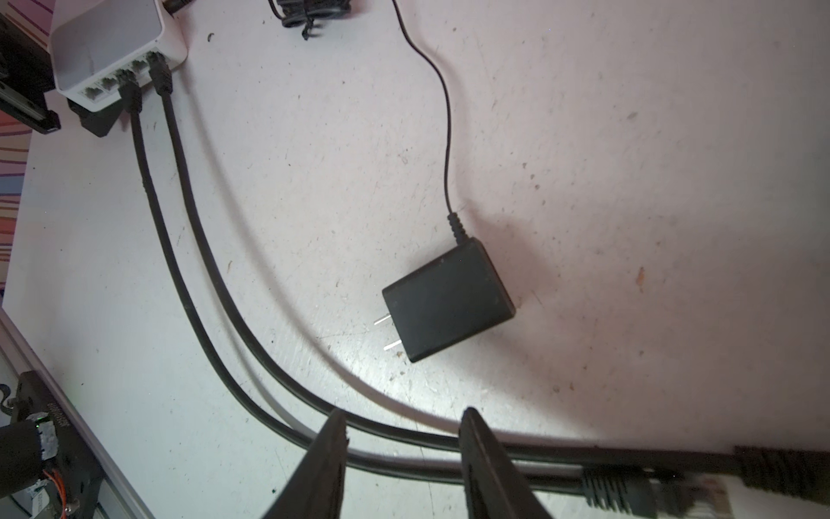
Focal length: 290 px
Operator: In the wrist image, what vertical offset does the black power adapter seen at (448, 305) have from the end effector's pointing axis (inches)?
Robot: Jog 0.6 in up.
Operator: The black power adapter seen at (448, 305), left or right of the fingertips, and how much (inches)?
Robot: Close to 0.9 in right.
Operator: alignment move for the switch seen at (107, 40) (inches)?
Robot: 9.4 in left and 5.2 in up should do it.
Operator: How far does the arm still need to advance before the fingertips are even with the switch seen at (107, 40) (inches)?
Robot: The switch seen at (107, 40): 9.3 in.
